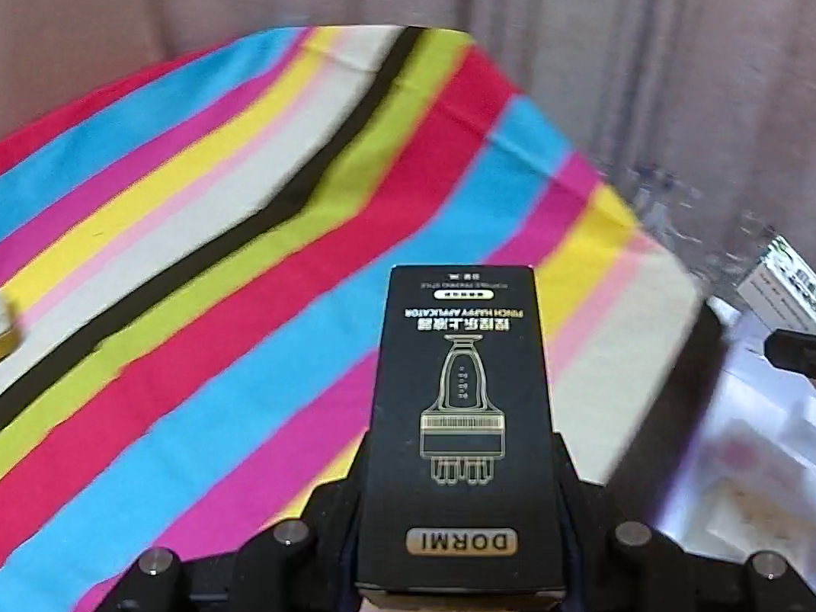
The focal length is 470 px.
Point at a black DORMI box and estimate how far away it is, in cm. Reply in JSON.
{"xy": [459, 505], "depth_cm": 8.4}
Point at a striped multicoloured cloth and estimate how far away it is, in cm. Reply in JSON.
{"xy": [192, 237], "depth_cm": 38.6}
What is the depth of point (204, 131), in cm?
42.9
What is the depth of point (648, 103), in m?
0.77
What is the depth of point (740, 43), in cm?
58.4
